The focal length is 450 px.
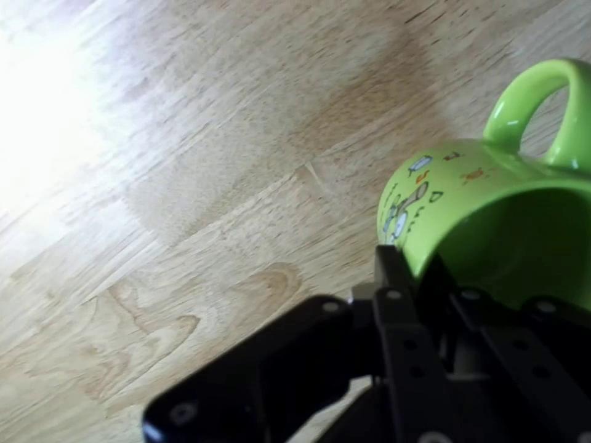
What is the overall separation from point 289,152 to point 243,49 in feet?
0.230

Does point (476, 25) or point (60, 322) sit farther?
point (60, 322)

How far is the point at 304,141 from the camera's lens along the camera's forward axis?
0.993 feet

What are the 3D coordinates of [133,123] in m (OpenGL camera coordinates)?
(-0.109, 0.066, -0.315)

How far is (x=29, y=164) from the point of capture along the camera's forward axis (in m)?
0.339

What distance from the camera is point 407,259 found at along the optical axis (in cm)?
15.3

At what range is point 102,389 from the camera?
0.421 meters

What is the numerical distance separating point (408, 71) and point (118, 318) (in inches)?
11.73

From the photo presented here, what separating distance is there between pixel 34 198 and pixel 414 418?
35.2 cm

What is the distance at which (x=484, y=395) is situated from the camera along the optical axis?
8.9cm

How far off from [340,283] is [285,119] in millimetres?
129

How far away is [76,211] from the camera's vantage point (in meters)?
0.349

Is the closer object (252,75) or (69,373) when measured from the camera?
(252,75)

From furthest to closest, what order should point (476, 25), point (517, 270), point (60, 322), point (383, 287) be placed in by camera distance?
1. point (60, 322)
2. point (476, 25)
3. point (517, 270)
4. point (383, 287)

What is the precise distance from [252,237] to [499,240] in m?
0.177

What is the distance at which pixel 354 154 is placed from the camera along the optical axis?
0.986 feet

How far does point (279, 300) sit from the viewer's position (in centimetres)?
35.6

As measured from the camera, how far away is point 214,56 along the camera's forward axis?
28.9cm

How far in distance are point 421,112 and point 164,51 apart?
16.7 cm

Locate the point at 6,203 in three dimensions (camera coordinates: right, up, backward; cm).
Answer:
(-21.5, 1.3, -35.5)

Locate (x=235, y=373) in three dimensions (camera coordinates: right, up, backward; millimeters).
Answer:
(-12, -32, -96)

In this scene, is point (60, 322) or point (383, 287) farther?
point (60, 322)

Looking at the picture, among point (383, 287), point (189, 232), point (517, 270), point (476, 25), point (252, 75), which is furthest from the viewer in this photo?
point (189, 232)
